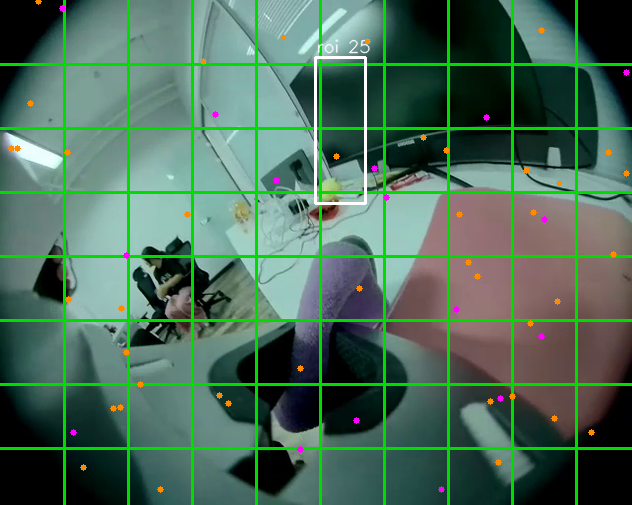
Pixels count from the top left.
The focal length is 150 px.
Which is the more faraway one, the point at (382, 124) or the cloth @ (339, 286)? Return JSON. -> {"estimate": "point at (382, 124)"}
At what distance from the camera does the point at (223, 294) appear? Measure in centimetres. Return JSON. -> {"estimate_cm": 221.1}
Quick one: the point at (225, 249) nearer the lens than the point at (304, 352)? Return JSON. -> {"estimate": false}
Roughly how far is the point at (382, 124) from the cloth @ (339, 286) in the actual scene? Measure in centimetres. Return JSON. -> {"estimate_cm": 44.7}
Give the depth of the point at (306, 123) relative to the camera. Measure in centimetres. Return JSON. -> {"estimate_cm": 63.5}
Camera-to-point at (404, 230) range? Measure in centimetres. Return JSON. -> {"estimate_cm": 24.7}
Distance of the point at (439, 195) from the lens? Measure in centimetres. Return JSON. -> {"estimate_cm": 26.5}
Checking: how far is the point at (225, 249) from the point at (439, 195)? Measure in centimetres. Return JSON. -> {"estimate_cm": 320.7}
